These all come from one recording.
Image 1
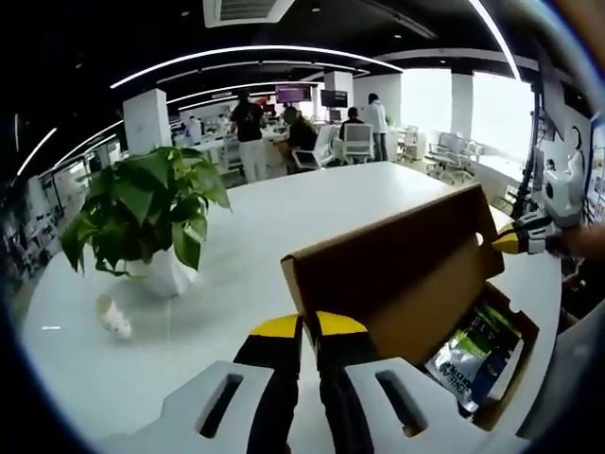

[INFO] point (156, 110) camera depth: 3.18 m
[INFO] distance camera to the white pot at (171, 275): 0.31 m
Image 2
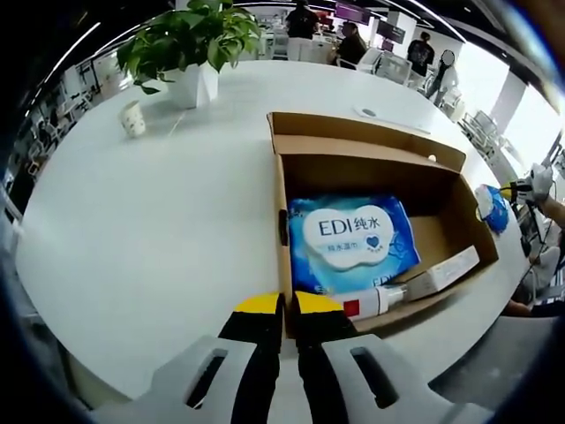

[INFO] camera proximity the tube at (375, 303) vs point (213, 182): the tube at (375, 303)
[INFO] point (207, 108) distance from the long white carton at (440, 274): 0.55 m
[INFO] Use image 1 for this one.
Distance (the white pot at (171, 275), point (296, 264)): 0.35 m
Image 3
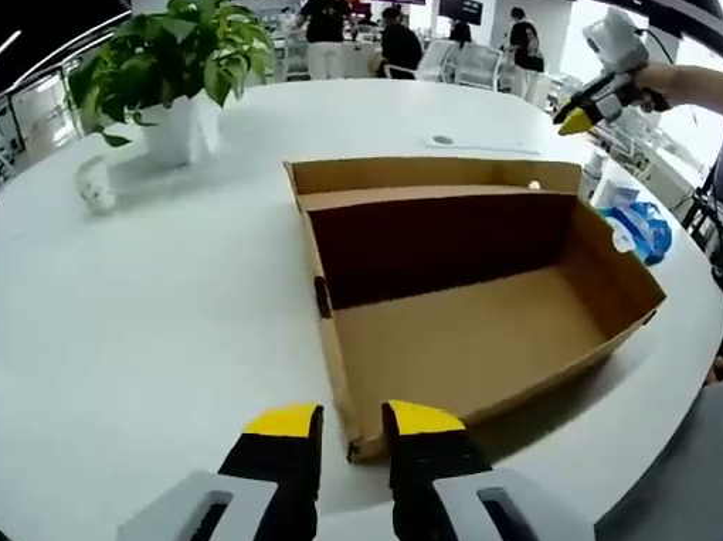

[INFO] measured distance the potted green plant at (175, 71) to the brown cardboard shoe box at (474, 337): 0.49 m
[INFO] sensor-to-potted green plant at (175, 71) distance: 0.29 m
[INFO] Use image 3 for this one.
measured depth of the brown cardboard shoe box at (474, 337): 0.24 m
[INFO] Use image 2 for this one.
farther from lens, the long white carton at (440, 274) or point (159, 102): point (159, 102)
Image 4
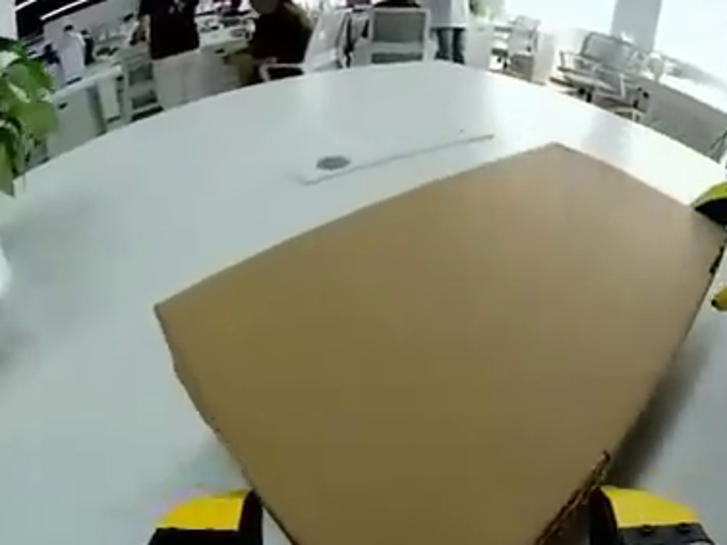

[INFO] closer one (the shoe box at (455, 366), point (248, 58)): the shoe box at (455, 366)
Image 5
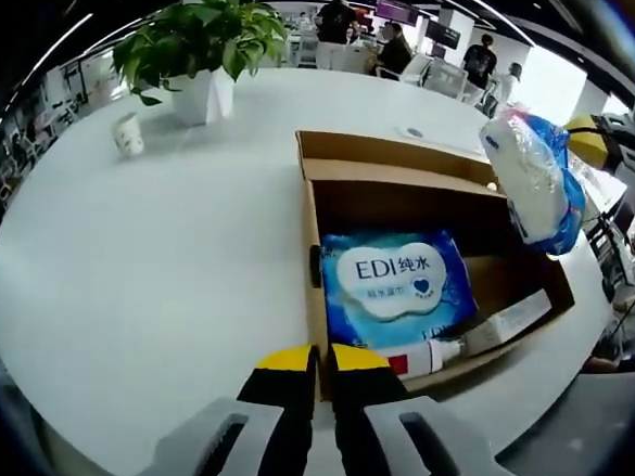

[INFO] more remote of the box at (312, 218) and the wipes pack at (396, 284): the wipes pack
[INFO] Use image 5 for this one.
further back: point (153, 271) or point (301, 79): point (301, 79)
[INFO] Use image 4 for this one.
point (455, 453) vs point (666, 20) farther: point (666, 20)
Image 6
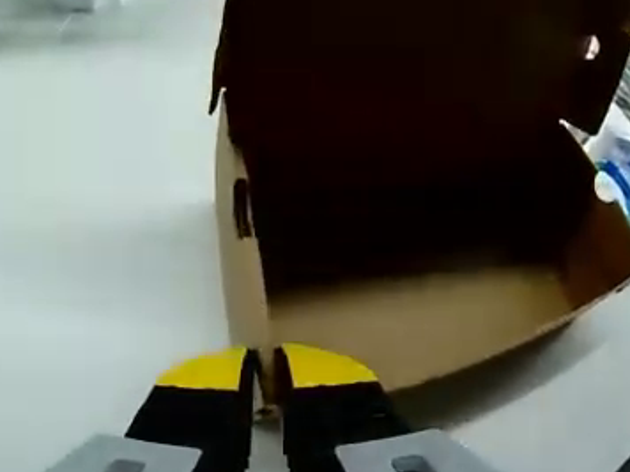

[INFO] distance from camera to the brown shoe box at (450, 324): 0.22 m
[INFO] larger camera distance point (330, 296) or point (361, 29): point (330, 296)
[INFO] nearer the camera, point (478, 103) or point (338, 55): point (338, 55)
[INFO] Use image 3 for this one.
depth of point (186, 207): 0.35 m
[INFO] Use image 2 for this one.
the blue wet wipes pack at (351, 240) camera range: 0.19 m
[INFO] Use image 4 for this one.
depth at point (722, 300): 0.15 m
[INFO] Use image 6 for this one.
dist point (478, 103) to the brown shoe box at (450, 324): 0.14 m
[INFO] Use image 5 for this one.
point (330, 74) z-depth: 0.74 m
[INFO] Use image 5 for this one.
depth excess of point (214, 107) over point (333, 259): 0.19 m
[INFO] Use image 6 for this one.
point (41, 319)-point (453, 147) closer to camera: point (41, 319)
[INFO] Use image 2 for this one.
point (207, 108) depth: 0.39 m
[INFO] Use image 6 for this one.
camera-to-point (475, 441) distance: 0.20 m
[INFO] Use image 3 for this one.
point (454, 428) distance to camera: 0.09 m
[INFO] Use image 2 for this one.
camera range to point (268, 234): 0.22 m
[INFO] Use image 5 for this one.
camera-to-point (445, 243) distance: 0.22 m
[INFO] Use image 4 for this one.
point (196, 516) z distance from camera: 0.09 m
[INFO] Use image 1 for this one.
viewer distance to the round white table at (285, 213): 0.63 m
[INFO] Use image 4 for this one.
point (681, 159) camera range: 0.54 m
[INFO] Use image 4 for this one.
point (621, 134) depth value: 0.62 m
